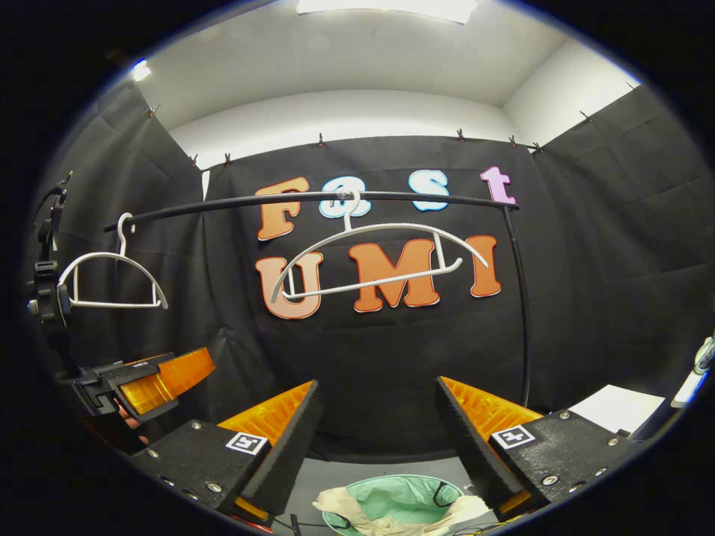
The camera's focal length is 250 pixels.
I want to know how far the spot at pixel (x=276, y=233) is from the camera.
Around 106.8 centimetres.
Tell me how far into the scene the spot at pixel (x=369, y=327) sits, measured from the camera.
It's roughly 96.7 centimetres from the lens.
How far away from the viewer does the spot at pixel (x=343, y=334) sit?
96.4 centimetres or so.
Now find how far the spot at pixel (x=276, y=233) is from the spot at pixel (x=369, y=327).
Estimated: 64.0 centimetres.
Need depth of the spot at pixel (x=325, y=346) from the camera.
Approximately 95.6 centimetres.
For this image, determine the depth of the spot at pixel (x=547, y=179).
Estimated at 111.5 centimetres.
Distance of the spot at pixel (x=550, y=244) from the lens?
About 105.2 centimetres from the camera.
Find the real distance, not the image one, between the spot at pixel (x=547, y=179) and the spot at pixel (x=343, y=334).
I get 166.4 centimetres.
